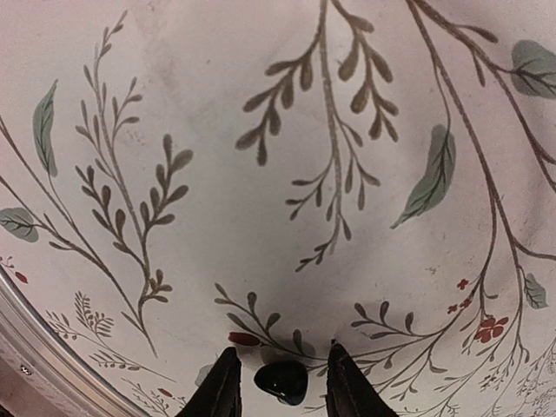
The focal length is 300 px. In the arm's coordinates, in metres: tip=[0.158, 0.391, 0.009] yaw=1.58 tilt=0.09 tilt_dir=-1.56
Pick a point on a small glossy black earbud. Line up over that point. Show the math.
Small glossy black earbud: at (282, 380)
Where the gripper would land: (283, 358)
Gap right in the image ~ 0.000 m
Gap up in the image ~ -0.004 m
Image right, in the arm's axes = (cos(yaw), sin(yaw)) = (cos(1.58), sin(1.58)) = (-0.009, 1.000)
Image up, in the arm's axes = (-sin(yaw), cos(yaw)) = (-1.000, -0.009)
Move = gap right * image right + gap up * image up = 0.000 * (-0.009, 1.000) + (-0.004) * (-1.000, -0.009) = (0.004, 0.000) m
Target = tip + move = (0.158, 0.391) + (0.004, 0.000) = (0.162, 0.391) m
Length of the move = sqrt(0.004**2 + 0.000**2) = 0.004 m
Lined up to begin with (within 0.02 m)? 0.004 < 0.02, so yes
